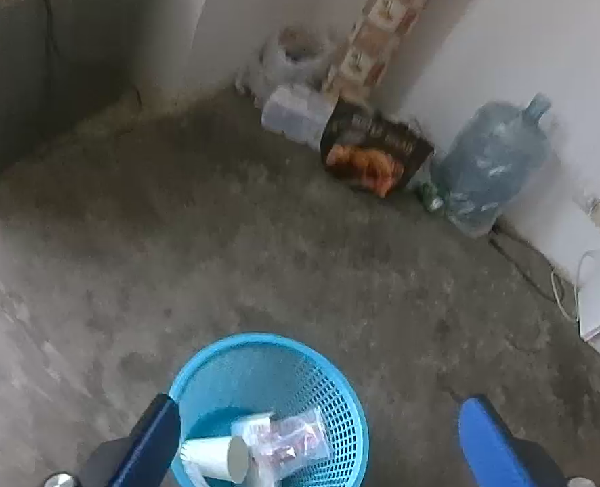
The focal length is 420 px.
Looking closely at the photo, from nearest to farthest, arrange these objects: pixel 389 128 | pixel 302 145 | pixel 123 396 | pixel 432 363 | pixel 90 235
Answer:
1. pixel 123 396
2. pixel 90 235
3. pixel 432 363
4. pixel 389 128
5. pixel 302 145

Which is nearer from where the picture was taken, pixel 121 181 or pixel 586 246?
pixel 121 181

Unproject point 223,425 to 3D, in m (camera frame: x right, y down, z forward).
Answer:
(-0.126, 0.289, 0.617)

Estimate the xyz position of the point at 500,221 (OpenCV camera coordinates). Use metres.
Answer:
(0.726, -0.096, 1.393)

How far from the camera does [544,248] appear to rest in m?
1.38

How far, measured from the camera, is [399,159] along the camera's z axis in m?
1.06

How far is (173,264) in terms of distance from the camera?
79.2cm

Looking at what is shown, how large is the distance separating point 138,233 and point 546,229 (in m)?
1.34

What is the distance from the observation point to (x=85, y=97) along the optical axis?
2.929 feet

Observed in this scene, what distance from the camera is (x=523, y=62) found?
1.09m

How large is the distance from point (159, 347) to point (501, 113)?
107.3 centimetres

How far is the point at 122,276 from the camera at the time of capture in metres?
0.73

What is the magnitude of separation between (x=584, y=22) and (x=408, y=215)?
85.9 cm

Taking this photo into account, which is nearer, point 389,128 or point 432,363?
point 432,363

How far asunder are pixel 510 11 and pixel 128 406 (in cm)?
141.2

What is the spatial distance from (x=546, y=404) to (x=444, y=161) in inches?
31.39

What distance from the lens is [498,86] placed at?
1.17 m

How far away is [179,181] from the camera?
93.9cm

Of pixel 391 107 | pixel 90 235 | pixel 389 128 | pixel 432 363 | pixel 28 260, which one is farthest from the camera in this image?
pixel 391 107

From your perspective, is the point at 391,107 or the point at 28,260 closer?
the point at 28,260

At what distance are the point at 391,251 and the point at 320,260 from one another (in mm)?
220

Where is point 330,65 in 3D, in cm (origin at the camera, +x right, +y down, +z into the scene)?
(9.2, -57.5, 125.5)

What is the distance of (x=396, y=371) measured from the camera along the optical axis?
826 millimetres
